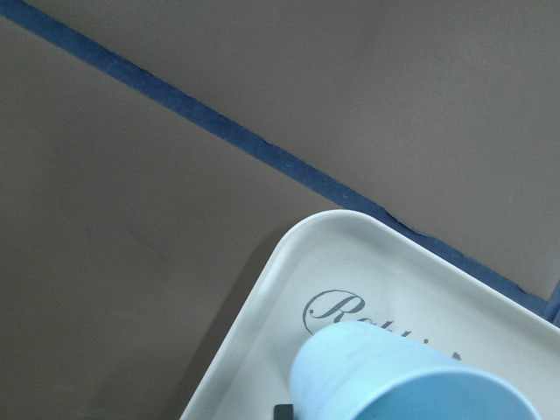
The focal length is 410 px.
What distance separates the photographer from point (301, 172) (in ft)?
0.641

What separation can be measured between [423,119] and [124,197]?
0.489ft

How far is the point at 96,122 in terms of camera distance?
0.179m

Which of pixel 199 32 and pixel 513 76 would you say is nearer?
pixel 199 32

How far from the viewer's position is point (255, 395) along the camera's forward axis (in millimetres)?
196

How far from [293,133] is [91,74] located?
9.3cm

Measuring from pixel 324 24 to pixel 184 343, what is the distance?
0.165 m

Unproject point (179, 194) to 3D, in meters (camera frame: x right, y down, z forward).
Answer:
(-0.046, -0.008, 0.186)

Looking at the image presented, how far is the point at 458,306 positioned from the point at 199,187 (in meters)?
0.145

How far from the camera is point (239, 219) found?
0.628ft

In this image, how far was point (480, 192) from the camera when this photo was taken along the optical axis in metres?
0.212

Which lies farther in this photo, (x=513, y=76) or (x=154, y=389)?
(x=513, y=76)

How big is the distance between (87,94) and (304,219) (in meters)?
0.112

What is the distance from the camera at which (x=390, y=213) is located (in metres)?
0.204

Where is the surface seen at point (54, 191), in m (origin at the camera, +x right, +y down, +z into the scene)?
(-0.098, -0.009, 0.177)

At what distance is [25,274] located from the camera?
17.7 centimetres

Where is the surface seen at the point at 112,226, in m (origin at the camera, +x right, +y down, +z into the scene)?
(-0.075, 0.006, 0.182)

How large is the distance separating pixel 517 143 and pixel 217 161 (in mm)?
157

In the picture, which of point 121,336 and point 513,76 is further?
point 513,76

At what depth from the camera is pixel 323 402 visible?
0.492 feet

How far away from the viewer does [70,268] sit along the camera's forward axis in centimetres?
18.0
